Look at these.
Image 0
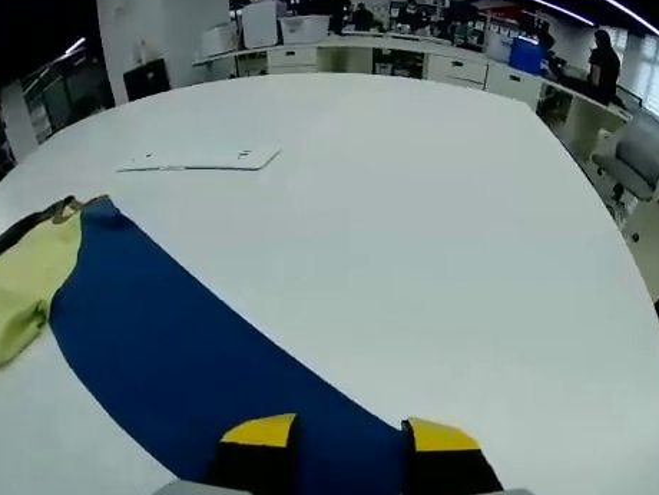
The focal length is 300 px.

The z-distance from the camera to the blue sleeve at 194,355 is 170 millimetres.
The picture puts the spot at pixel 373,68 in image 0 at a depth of 4000 millimetres.
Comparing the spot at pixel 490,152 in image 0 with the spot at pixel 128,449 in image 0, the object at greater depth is the spot at pixel 490,152 in image 0.
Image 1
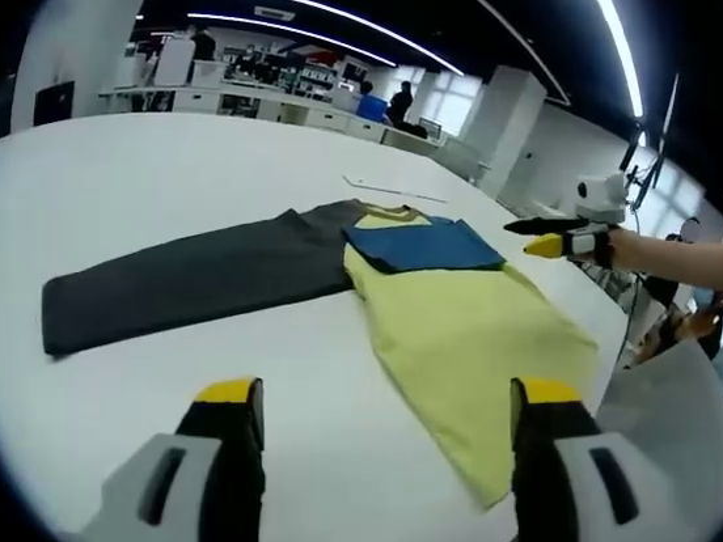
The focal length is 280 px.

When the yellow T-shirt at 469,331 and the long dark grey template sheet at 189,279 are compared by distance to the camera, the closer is the long dark grey template sheet.
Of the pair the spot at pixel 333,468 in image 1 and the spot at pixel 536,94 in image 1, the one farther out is the spot at pixel 536,94 in image 1.
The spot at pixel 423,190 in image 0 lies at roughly 294 millimetres from the camera.
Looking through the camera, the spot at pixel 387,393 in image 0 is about 151 millimetres away.
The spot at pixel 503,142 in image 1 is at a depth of 3595 millimetres.
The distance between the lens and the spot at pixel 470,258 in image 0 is 222 millimetres.
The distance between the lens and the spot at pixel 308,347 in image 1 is 211 millimetres.
